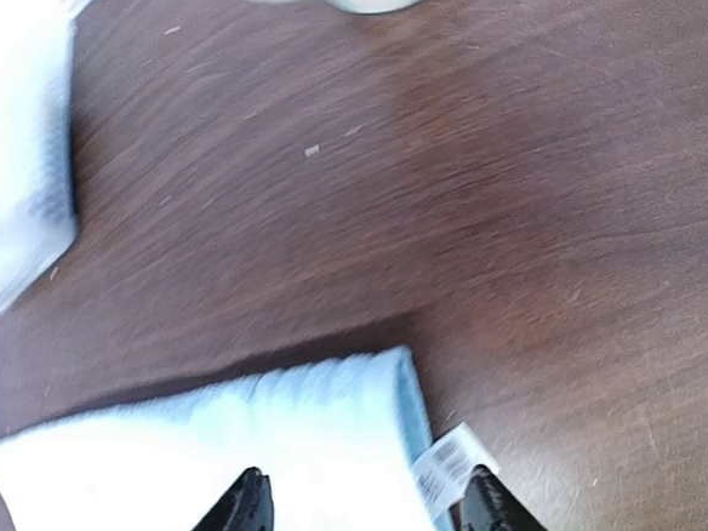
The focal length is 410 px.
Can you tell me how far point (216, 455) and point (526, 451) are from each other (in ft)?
0.49

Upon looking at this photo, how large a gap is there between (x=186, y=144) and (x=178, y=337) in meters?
0.12

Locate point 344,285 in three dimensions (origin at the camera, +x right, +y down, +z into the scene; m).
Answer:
(-0.004, 0.009, 0.191)

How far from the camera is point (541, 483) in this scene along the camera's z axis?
0.497 ft

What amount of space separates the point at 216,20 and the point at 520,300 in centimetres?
25.6

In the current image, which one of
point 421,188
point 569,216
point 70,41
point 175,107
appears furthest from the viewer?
point 70,41

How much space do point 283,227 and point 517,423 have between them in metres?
0.14

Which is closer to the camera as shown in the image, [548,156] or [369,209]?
[548,156]

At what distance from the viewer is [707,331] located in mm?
128

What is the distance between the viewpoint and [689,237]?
134 millimetres

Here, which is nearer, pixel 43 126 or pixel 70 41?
pixel 43 126

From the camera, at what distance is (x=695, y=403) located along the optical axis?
128mm

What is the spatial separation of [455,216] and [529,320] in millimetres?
55

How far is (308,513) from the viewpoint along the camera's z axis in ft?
0.58

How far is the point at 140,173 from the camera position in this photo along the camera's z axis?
0.25 m

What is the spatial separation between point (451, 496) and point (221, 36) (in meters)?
0.29

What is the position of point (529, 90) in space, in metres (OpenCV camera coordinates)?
(0.079, -0.079, 0.163)

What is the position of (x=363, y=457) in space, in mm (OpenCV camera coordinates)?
(3, 77, 152)

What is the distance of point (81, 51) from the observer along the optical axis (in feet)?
1.01

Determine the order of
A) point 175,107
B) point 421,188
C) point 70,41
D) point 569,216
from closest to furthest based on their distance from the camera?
point 569,216 < point 421,188 < point 175,107 < point 70,41

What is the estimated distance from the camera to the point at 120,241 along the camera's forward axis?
0.26m

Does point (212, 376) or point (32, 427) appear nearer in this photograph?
point (212, 376)

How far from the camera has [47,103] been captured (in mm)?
256
